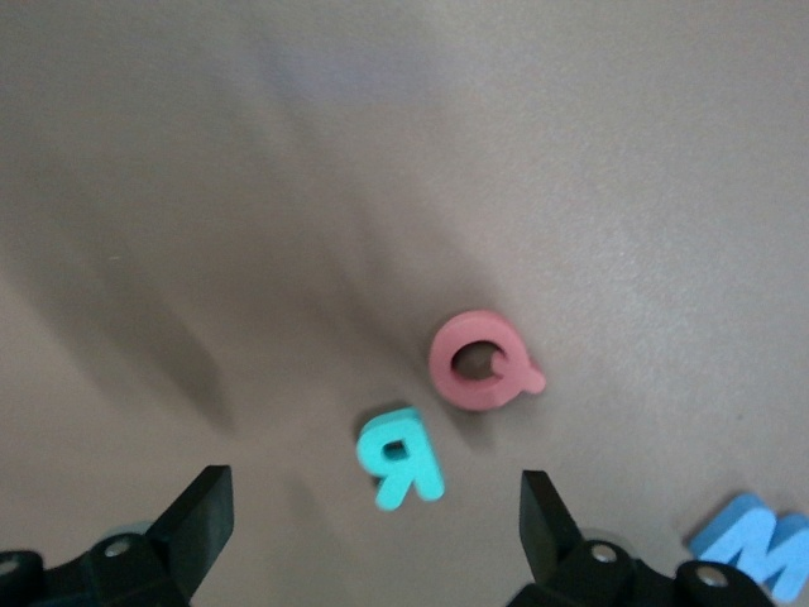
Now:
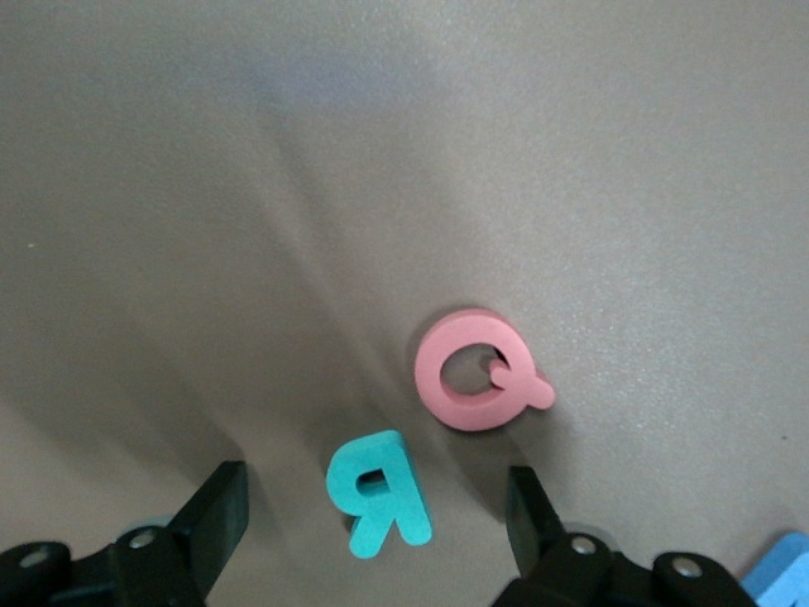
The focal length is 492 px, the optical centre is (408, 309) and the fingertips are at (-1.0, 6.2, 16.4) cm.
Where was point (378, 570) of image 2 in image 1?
[399, 520]
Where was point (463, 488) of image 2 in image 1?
[470, 453]
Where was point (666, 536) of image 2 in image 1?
[639, 496]
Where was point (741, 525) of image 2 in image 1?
[701, 487]
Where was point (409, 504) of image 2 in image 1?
[425, 467]
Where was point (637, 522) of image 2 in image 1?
[614, 484]
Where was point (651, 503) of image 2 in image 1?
[626, 469]
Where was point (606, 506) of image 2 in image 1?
[587, 471]
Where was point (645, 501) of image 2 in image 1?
[621, 467]
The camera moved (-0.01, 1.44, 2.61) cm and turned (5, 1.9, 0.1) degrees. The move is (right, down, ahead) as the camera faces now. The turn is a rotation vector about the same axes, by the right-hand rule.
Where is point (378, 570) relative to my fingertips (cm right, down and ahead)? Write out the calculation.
In image 1: (399, 520)
Lens distortion: small
Corrected for the turn = (399, 520) rotated by (-5, -1.9, -0.1) degrees = (382, 573)
Shift in x = 382 - 378 = 4 px, too small to triangulate
Depth ~ 15.3 cm
Right of the camera = (x - centre x) * depth / focal length = (378 - 408) * 15.3 / 492 = -0.9 cm
Down from the camera = (y - centre y) * depth / focal length = (570 - 309) * 15.3 / 492 = 8.1 cm
From the fingertips = (right, down, depth) - fingertips = (-0.9, 8.1, 15.3) - (-1.0, 6.2, 16.4) = (0.1, 1.9, -1.1) cm
If I closed now, would that point be between the fingertips? no
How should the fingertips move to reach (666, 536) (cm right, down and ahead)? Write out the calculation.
In image 1: (639, 496)
Lens distortion: small
Corrected for the turn = (639, 496) rotated by (-5, -1.9, -0.1) degrees = (628, 543)
Shift in x = 628 - 666 = -38 px
Pixels from centre = 628 - 408 = 220 px
Depth = (focal length * move right - pixels from centre * move ahead) / shift = (492 * (-0.01) - 220 * 2.61) / (-38) = (-4.92 - 574.2) / (-38) = -579.12 / (-38) = 15.2 cm
Right of the camera ~ 8.1 cm
Down from the camera ~ 7.1 cm
From the fingertips = (right, down, depth) - fingertips = (8.1, 7.1, 15.2) - (-1.0, 6.2, 16.4) = (9.1, 0.9, -1.2) cm
If I closed now, would that point be between the fingertips? no
